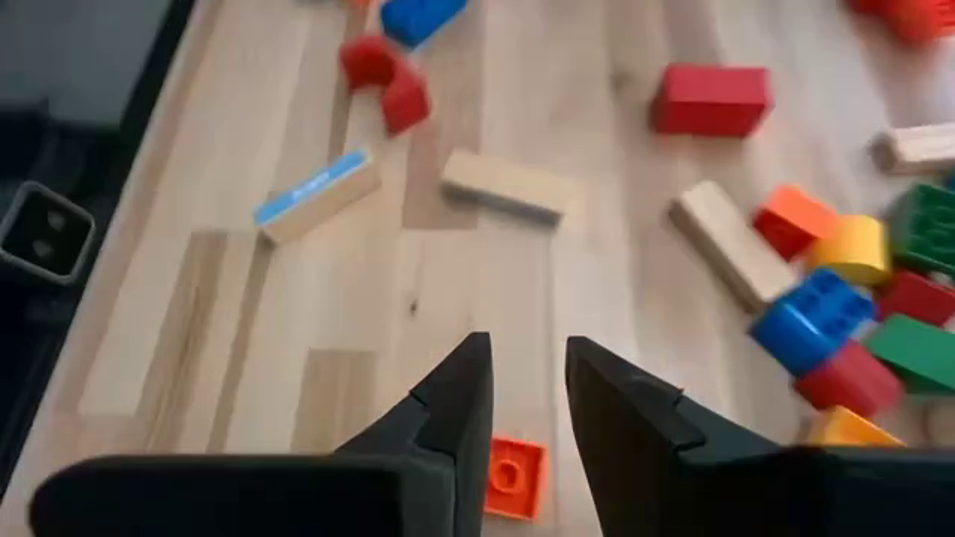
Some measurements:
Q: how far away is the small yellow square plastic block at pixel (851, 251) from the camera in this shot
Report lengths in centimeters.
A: 24.9 cm
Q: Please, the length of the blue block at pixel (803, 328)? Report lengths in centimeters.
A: 5.2 cm
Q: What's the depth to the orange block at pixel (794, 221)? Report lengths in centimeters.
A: 24.6 cm
